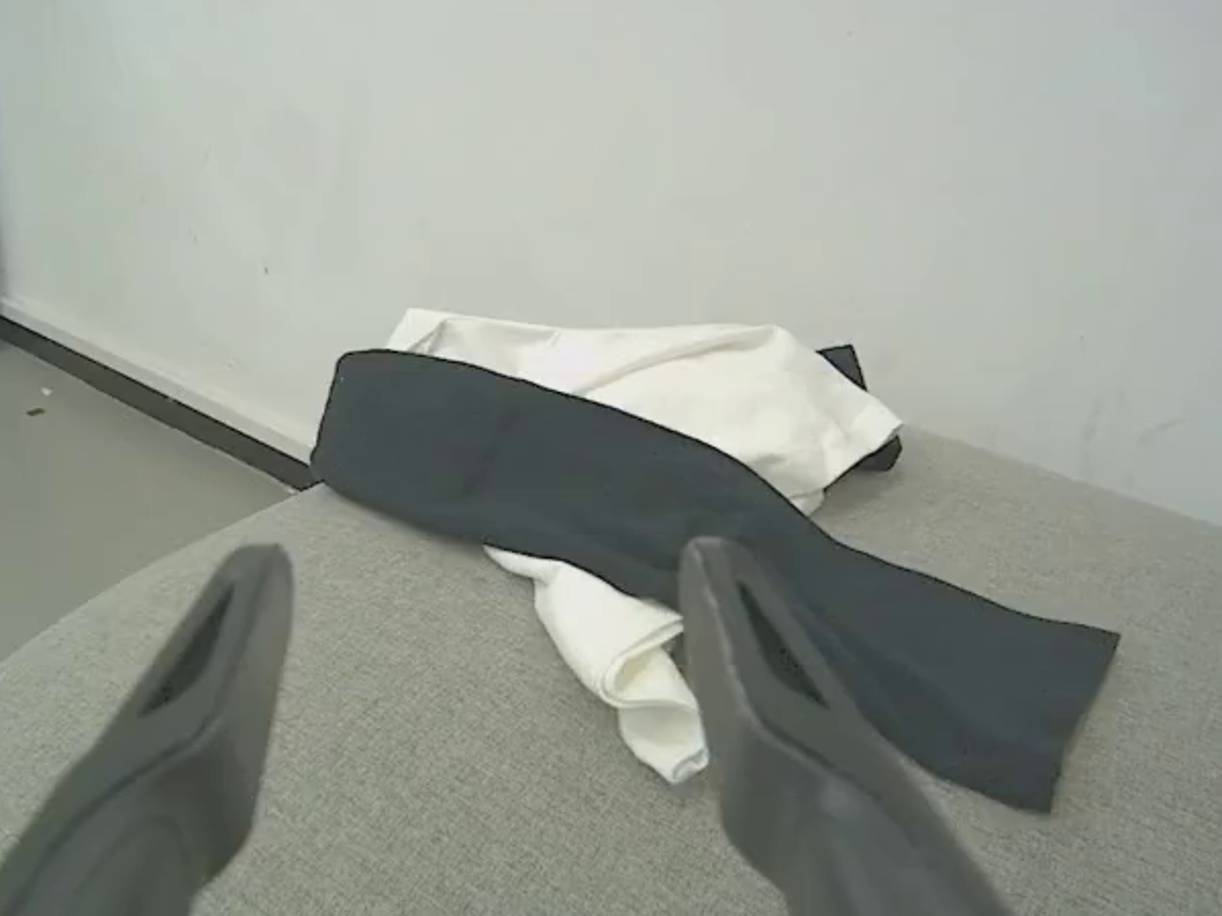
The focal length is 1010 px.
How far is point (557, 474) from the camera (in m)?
0.415
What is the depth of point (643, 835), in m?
0.278
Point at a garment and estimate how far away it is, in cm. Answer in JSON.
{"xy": [496, 460], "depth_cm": 42.6}
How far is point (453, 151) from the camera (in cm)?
88.9
